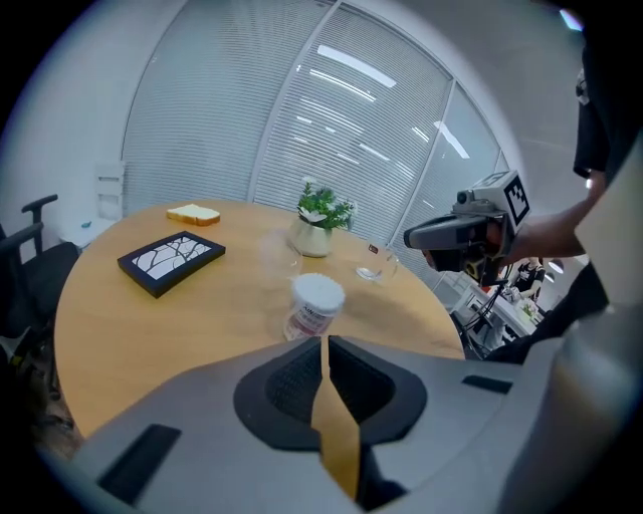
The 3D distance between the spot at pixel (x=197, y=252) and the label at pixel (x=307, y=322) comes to 23 cm.
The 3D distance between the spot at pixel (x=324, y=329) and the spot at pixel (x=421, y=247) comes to 15 cm.
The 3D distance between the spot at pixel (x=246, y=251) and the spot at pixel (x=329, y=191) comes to 26 cm.
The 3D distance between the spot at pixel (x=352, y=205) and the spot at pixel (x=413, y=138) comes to 104 cm.
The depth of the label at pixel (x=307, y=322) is 14 cm.
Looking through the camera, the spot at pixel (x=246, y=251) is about 30 cm away.
